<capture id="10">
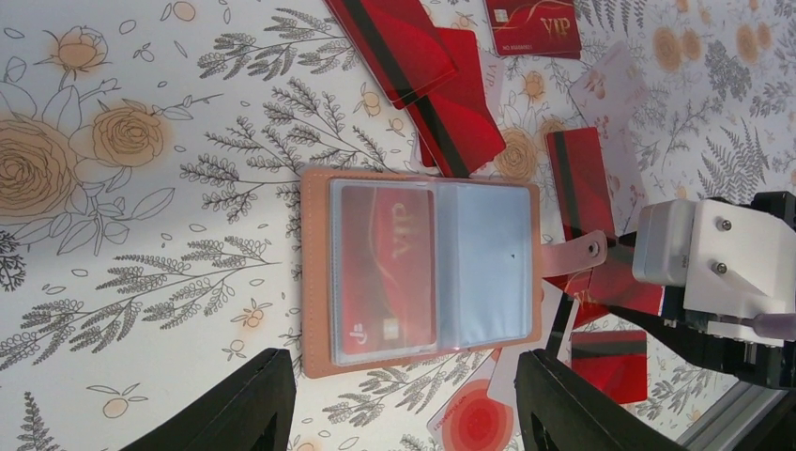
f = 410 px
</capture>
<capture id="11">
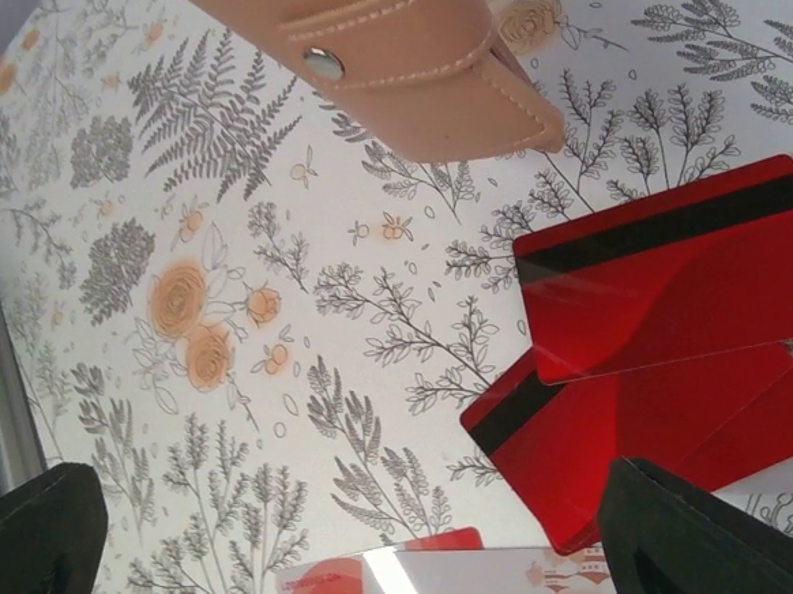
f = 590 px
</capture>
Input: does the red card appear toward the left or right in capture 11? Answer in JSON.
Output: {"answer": "right"}
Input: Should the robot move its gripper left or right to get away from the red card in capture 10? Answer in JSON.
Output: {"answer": "left"}
